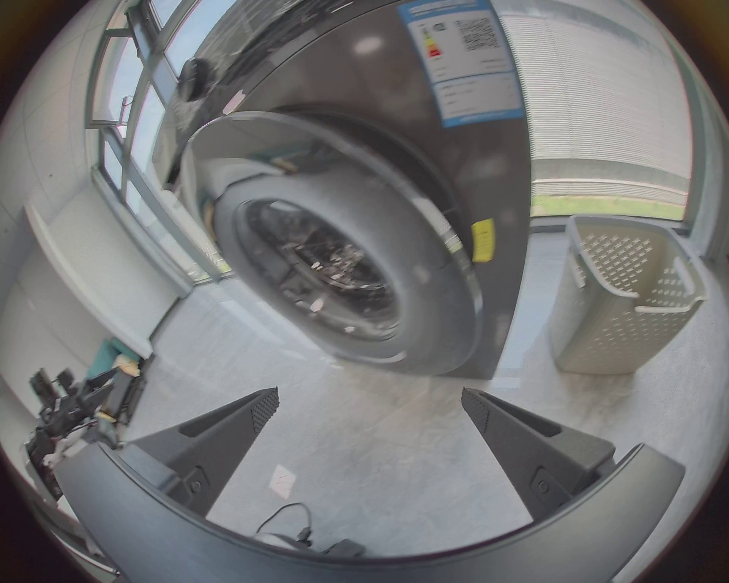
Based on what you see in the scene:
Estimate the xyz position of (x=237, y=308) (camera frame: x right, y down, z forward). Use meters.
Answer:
(-1.057, 0.139, 1.453)

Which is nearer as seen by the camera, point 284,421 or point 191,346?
point 284,421

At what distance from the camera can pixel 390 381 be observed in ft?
1.981

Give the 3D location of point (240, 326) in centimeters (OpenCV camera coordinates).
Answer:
(-87.1, 24.6, 123.4)

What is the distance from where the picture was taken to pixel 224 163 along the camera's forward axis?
8.15 inches

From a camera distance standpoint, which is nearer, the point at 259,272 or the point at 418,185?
the point at 418,185

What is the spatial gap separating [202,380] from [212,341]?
354mm

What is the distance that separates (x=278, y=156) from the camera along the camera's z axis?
0.613ft

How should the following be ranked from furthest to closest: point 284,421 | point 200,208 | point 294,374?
point 294,374 > point 284,421 > point 200,208

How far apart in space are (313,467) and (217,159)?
0.798 metres

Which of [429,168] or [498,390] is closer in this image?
[429,168]

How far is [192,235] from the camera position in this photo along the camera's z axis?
5.664 feet

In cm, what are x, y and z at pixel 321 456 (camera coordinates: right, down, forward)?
(-13.9, 52.5, 50.2)

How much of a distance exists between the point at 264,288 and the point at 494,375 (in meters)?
0.658

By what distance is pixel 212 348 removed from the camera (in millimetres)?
1208

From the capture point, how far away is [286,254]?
409 millimetres

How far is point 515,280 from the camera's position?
20.8cm

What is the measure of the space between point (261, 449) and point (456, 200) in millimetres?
944

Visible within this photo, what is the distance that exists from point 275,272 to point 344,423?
0.508 m

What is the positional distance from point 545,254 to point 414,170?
878mm

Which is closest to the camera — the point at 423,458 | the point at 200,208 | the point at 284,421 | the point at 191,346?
the point at 200,208

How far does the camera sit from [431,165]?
0.499 ft

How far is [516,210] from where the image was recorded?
0.493 ft
